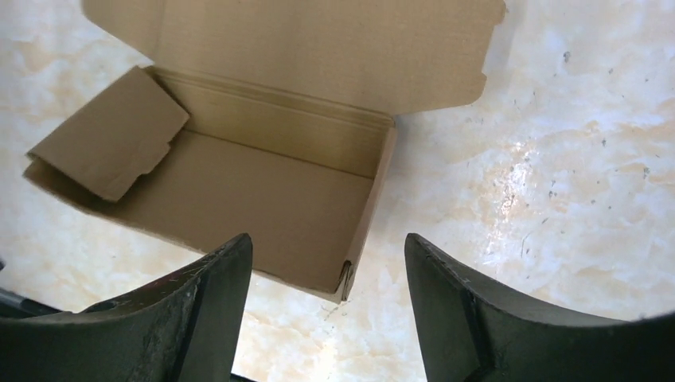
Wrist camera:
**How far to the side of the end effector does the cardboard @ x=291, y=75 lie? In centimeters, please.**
left: 2.5 centimeters

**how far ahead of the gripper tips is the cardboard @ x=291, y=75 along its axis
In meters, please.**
0.118 meters

